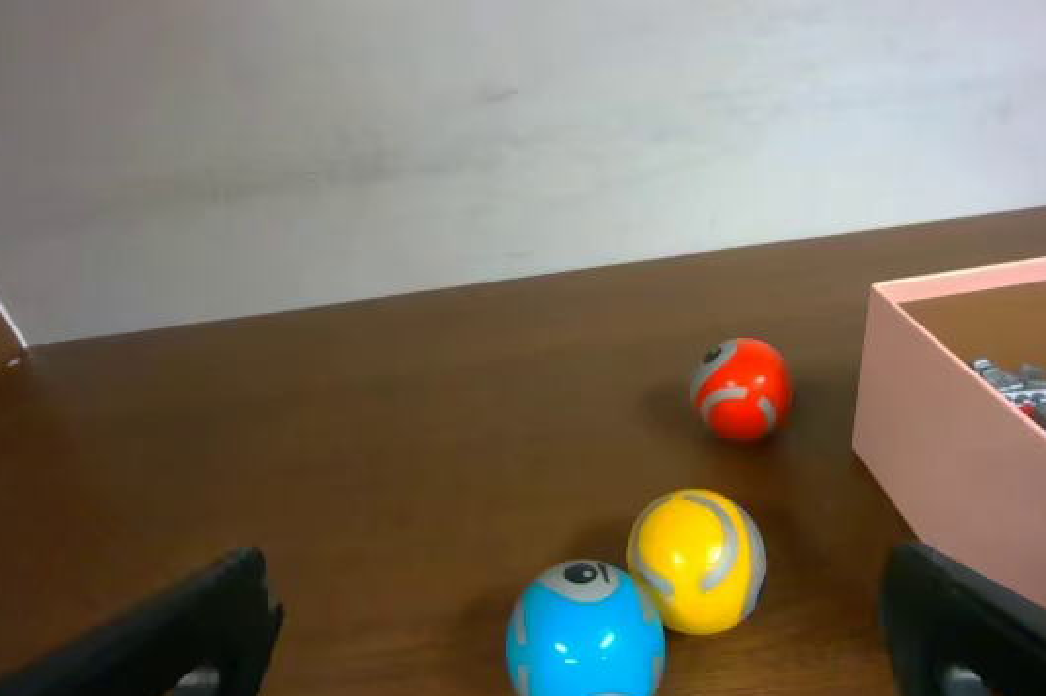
Grasp planning: width of the red ball near (740,391)?
=> 54 millimeters.
how far the yellow ball near (695,540) from the red ball near (740,391)
=> 120 millimeters.
Which is nearer to us in this shot, the red ball near (740,391) or the yellow ball near (695,540)?
=> The yellow ball.
